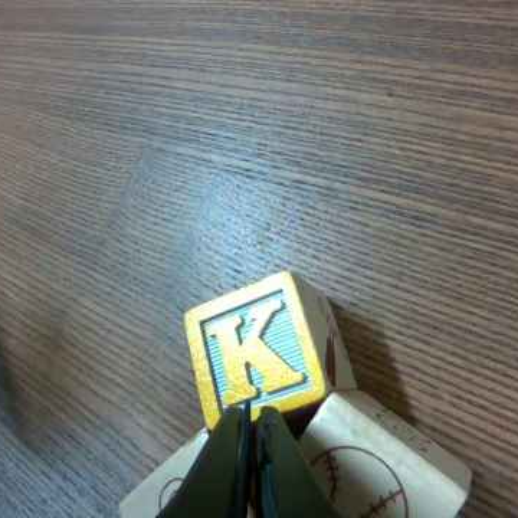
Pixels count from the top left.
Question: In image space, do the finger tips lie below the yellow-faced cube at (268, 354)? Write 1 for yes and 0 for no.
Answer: 1

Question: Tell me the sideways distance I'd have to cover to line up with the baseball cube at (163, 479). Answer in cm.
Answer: left 2.0 cm

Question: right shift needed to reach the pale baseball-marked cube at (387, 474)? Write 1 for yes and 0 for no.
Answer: 1

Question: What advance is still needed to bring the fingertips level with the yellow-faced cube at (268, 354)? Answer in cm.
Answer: around 1.3 cm

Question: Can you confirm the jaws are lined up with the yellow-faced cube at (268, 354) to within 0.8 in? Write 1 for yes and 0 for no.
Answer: 1

